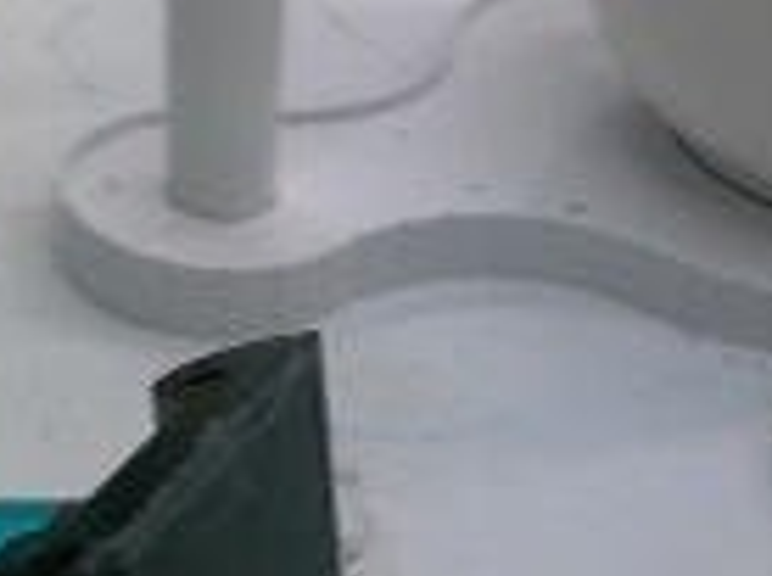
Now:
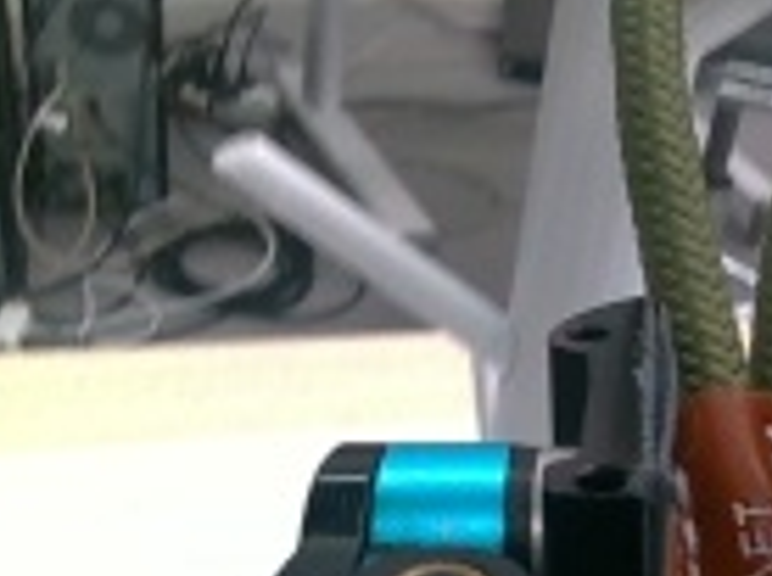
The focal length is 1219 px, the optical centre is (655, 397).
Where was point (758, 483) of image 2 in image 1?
moved
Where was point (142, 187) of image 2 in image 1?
out of view
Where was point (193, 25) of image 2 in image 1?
out of view
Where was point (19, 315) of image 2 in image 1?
out of view
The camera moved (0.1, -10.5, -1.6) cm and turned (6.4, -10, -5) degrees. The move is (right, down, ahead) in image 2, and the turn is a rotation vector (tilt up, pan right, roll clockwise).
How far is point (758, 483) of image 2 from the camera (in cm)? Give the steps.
Match in image 1: it moved, so can't triangulate
Estimated depth ≈ 9.9 cm
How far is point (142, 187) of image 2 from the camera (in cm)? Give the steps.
Match in image 1: out of view, so can't triangulate
Estimated depth ≈ 156.3 cm
